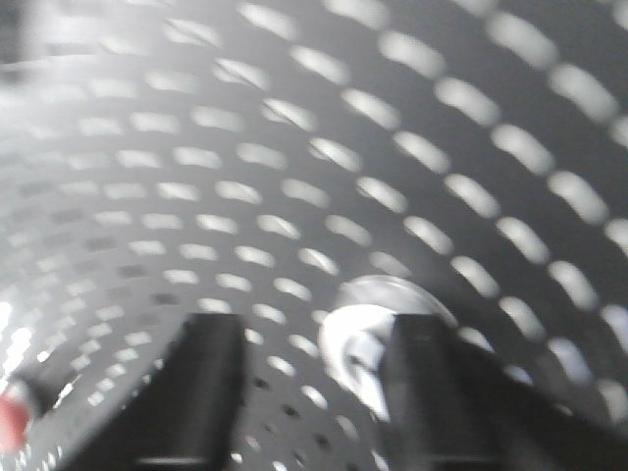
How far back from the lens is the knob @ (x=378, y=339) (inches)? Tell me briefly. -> Maybe 5.2in.
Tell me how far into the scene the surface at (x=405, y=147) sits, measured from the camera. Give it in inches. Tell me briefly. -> Estimated at 5.1in.
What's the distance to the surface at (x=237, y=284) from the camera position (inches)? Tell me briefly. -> 7.0in, roughly.
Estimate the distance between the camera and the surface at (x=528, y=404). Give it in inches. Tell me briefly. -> The depth is 3.1in.
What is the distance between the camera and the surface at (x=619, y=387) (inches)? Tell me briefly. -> Roughly 5.8in from the viewpoint.
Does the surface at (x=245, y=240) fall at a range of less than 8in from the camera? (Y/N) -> Y
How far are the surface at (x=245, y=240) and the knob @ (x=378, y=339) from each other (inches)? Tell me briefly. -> 2.2in
